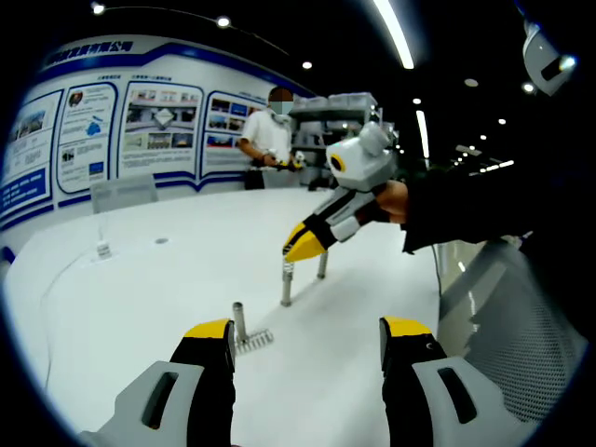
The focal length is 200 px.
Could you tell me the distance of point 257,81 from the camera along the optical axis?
2.17 m

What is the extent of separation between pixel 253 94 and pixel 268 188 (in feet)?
5.70

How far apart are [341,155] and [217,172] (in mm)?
2414

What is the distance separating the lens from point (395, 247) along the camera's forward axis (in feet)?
1.81

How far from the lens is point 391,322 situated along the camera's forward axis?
0.09 metres

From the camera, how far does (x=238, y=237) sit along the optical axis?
0.50m

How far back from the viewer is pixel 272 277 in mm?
349

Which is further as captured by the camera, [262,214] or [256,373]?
[262,214]

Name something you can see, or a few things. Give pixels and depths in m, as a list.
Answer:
- bare pin [240,321]: 0.188 m

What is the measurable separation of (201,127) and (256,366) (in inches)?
95.99

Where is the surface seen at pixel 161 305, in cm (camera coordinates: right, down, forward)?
(-21.0, 11.4, 22.0)

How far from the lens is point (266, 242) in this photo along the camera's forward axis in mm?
496

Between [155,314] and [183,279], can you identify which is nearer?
[155,314]

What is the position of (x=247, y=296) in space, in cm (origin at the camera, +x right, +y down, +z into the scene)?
(-8.7, 10.5, 28.5)

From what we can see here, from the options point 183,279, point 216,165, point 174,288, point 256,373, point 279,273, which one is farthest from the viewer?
point 216,165

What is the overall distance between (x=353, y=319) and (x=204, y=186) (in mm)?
2394

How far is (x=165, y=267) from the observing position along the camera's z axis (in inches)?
12.35

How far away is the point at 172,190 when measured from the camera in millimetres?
1844
